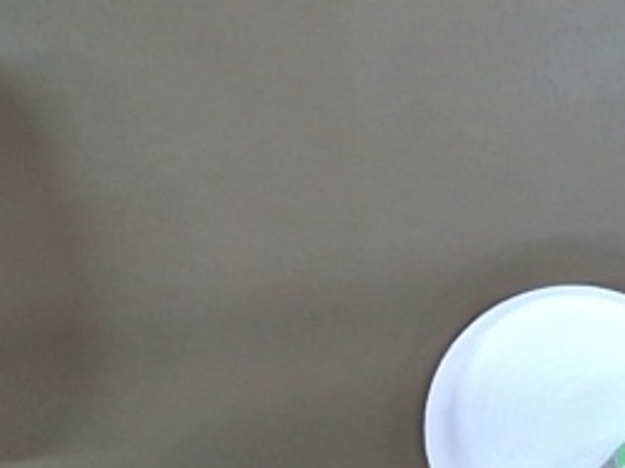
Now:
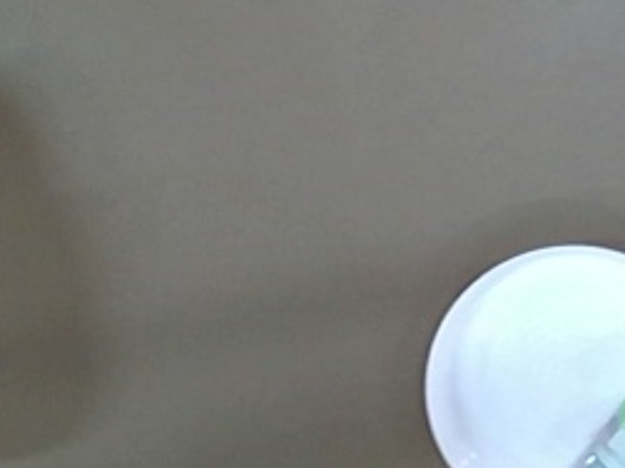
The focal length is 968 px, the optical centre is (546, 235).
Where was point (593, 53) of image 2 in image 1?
[615, 96]
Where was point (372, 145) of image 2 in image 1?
[387, 172]
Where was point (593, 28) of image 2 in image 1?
[616, 71]
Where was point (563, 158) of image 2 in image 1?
[578, 197]
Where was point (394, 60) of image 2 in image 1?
[416, 89]
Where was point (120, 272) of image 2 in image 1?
[123, 282]
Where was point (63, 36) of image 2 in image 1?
[85, 41]
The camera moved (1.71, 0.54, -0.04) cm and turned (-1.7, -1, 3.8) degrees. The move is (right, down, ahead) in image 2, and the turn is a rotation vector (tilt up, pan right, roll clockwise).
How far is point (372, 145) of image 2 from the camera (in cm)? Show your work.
Same point in image 1: (387, 172)
Lens distortion: small
With the camera's turn undone = (387, 172) rotated by (1.7, 1, -3.8) degrees = (399, 153)
Shift in x = 399 − 372 = 27 px
Pixels from centre = 399 − 546 = -147 px
Depth = (focal length × move right − pixels from centre × move ahead) ÷ shift = (968 × 1.71 − (-147) × (-0.04)) ÷ 27 = (1655.28 − 5.88) ÷ 27 = 1649.4 ÷ 27 = 61.1 cm
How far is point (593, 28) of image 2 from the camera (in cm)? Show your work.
Same point in image 1: (616, 71)
Lens distortion: small
With the camera's turn undone = (616, 71) rotated by (1.7, 1, -3.8) degrees = (621, 36)
Shift in x = 621 − 593 = 28 px
Pixels from centre = 621 − 546 = 75 px
Depth = (focal length × move right − pixels from centre × move ahead) ÷ shift = (968 × 1.71 − 75 × (-0.04)) ÷ 28 = (1655.28 − (-3)) ÷ 28 = 1658.28 ÷ 28 = 59.2 cm
